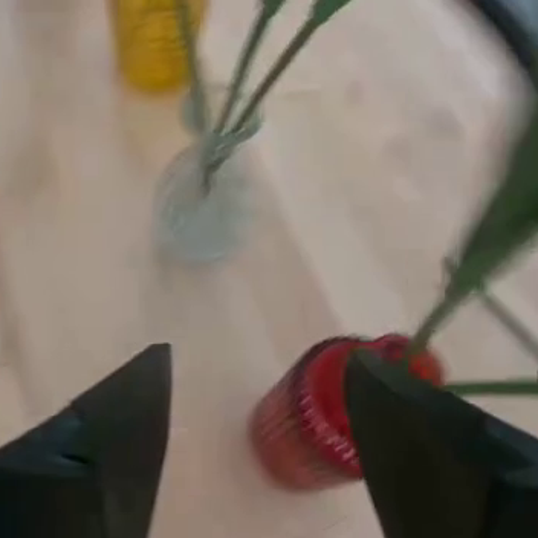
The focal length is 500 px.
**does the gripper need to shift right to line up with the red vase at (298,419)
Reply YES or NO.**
YES.

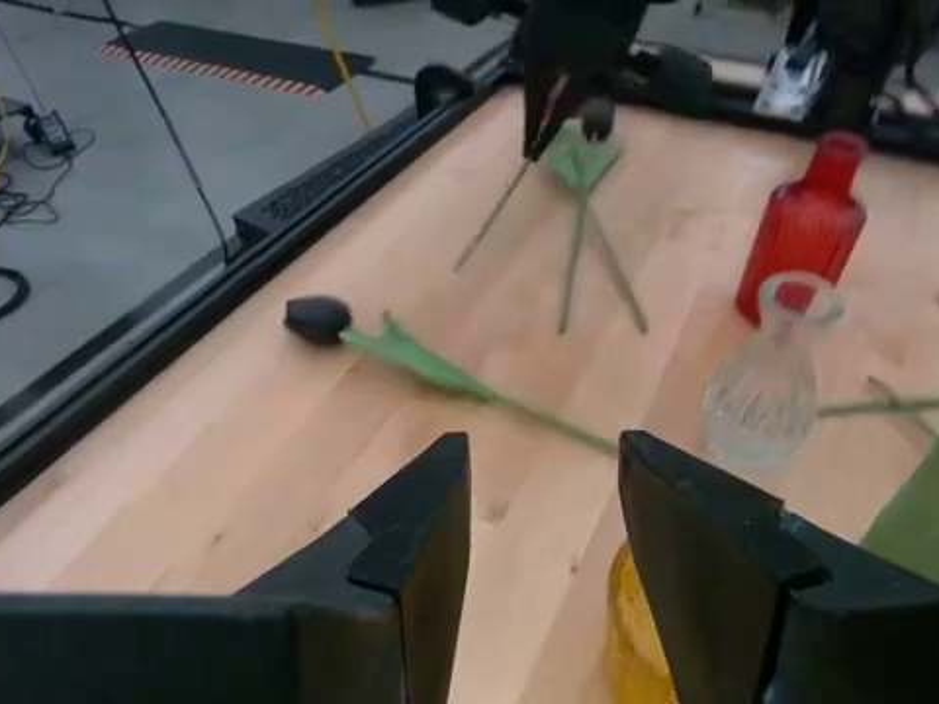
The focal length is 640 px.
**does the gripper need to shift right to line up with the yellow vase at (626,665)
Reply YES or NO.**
YES.

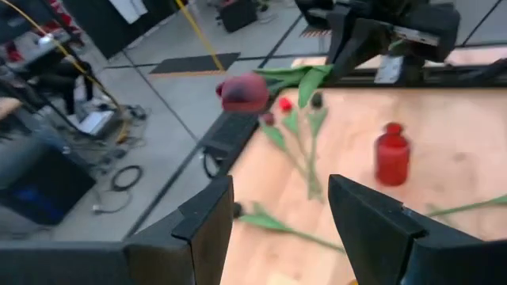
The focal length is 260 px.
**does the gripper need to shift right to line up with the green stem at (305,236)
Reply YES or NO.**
YES.

